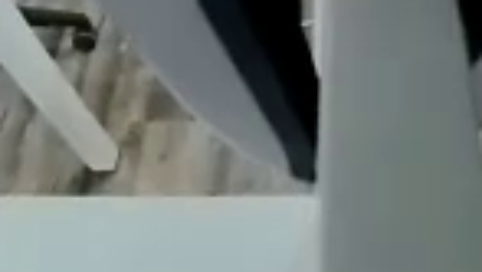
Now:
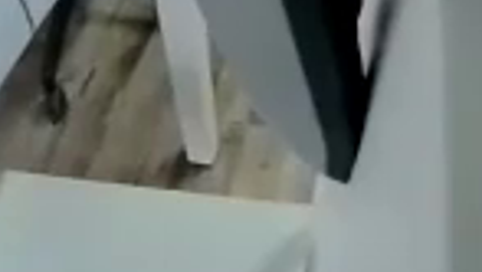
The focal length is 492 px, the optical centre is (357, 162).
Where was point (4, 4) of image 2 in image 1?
out of view
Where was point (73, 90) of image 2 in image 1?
out of view
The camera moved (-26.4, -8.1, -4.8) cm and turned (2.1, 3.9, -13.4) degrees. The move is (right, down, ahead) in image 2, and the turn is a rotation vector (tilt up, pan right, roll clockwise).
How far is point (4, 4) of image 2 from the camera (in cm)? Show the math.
Same point in image 1: out of view, so can't triangulate
Depth by eye ~ 21.5 cm
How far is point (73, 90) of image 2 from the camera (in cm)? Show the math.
Same point in image 1: out of view, so can't triangulate
Depth by eye ~ 100.6 cm
